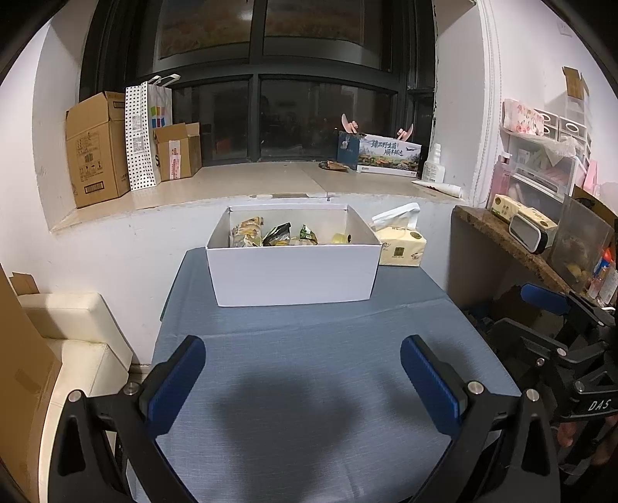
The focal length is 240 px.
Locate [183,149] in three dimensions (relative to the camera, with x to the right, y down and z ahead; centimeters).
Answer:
(-43.4, -42.3, 69.5)

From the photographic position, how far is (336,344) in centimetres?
35.3

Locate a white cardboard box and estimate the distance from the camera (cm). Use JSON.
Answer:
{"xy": [294, 273], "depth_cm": 38.4}

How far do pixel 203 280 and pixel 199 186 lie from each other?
0.34 m

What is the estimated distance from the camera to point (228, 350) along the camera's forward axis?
0.33m

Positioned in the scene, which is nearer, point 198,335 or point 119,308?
point 198,335

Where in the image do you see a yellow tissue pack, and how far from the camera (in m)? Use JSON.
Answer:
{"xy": [402, 248], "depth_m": 0.512}

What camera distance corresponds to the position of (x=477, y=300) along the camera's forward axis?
105.9cm

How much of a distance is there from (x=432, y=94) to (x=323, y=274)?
100.2cm

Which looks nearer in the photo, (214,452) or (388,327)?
(214,452)

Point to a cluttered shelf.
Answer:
(522, 240)

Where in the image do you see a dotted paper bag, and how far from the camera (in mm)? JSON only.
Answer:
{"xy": [145, 136], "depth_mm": 579}

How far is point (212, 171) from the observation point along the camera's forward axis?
0.82 metres

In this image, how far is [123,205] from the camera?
0.54 metres

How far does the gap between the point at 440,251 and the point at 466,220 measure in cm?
17.8

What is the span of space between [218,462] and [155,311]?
625 millimetres

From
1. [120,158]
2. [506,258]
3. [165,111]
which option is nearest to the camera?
[120,158]

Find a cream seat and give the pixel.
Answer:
(69, 329)

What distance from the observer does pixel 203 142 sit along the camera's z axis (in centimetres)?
90.0

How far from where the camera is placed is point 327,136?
99.7cm

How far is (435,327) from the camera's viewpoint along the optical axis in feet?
1.25

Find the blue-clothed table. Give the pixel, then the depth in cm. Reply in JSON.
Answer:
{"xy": [309, 387], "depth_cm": 29.0}

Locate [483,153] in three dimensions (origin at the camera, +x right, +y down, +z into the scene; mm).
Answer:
(625, -401, 586)
